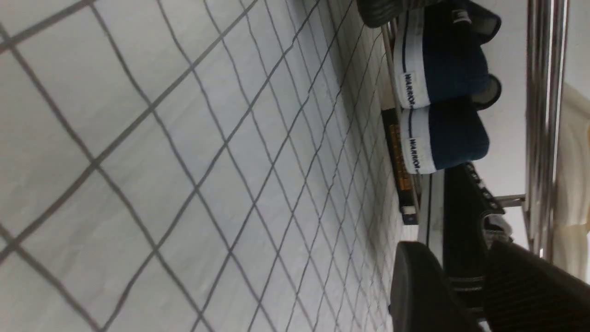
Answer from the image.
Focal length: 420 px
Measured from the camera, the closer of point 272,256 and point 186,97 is point 186,97.
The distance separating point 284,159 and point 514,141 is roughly 83.6 cm.
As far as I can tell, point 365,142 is 57.5 cm from the camera.
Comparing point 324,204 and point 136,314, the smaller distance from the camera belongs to point 136,314.
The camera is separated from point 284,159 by 31.6 cm.
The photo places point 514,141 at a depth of 97.2 cm.
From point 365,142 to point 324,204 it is 20.5 cm.
